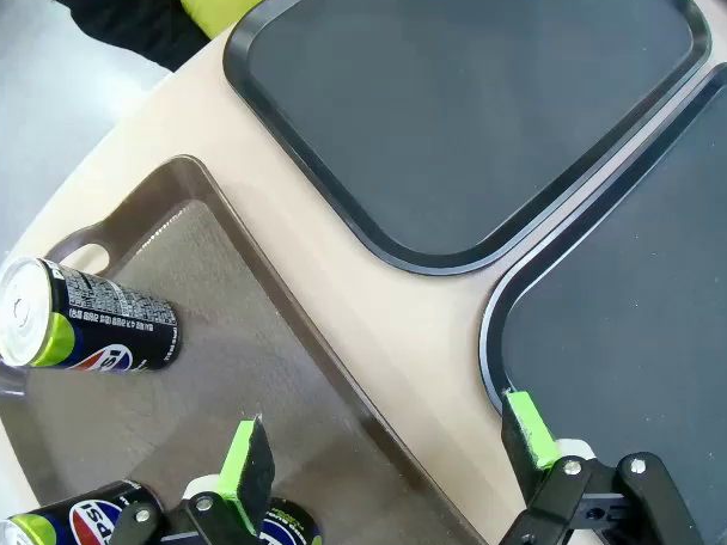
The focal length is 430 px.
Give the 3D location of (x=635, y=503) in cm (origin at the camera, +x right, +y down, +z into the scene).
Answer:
(6.0, 5.0, 7.2)

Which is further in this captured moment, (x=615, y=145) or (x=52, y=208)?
(x=52, y=208)

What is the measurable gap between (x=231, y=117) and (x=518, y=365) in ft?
0.819

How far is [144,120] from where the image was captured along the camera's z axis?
0.299 metres

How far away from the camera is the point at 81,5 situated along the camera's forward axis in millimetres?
355

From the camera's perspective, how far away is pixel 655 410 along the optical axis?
0.210 metres

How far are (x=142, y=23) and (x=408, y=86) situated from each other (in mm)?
390

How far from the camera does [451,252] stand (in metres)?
0.244

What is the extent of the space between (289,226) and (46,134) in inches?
54.18

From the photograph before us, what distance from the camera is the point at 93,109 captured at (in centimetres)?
107.7

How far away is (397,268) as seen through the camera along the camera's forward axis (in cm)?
25.0

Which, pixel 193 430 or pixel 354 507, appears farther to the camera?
pixel 193 430

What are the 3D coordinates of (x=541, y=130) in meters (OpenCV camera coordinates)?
(0.111, -0.090, 0.247)

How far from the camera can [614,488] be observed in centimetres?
8.0

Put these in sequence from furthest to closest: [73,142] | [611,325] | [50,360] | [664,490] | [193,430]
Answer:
[73,142] > [193,430] > [611,325] > [50,360] > [664,490]

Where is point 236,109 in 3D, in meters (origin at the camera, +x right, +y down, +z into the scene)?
(-0.091, -0.117, 0.285)

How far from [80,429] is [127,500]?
0.083m

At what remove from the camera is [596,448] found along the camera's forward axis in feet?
0.699

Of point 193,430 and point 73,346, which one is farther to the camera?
point 193,430

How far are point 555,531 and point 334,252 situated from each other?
0.208 meters

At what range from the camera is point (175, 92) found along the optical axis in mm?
298

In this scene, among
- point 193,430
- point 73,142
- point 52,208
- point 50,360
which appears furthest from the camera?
point 73,142

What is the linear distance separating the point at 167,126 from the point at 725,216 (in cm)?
40.7
